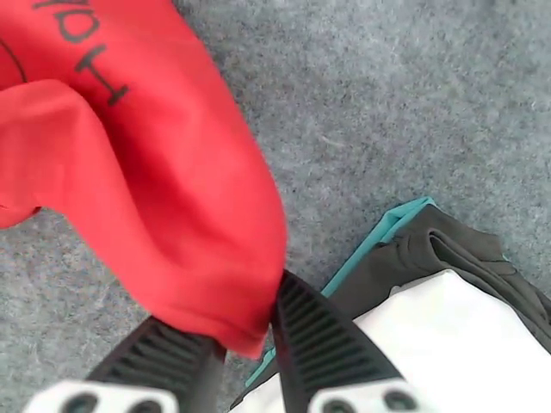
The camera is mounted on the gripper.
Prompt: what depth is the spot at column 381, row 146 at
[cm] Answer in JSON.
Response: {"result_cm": 23}

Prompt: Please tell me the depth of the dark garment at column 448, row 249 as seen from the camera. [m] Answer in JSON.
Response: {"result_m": 0.20}

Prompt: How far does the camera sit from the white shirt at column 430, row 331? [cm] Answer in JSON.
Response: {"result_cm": 19}

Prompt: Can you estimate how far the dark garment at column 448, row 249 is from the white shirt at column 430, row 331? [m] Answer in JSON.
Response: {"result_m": 0.04}

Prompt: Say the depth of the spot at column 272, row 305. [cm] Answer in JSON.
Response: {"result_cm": 12}

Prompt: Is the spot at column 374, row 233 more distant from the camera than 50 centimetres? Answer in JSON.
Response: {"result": false}

